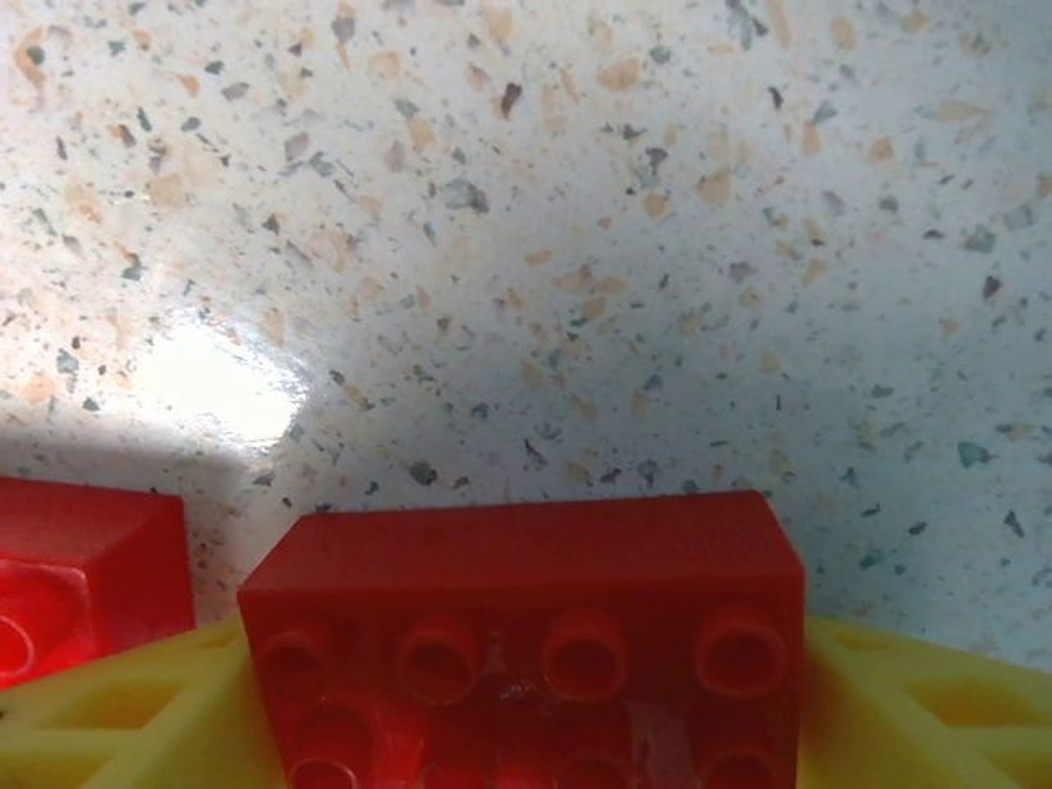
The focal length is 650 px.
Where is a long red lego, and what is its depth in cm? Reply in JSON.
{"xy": [604, 645], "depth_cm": 6.7}
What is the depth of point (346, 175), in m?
0.077
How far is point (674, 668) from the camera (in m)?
0.071
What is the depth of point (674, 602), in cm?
6.9
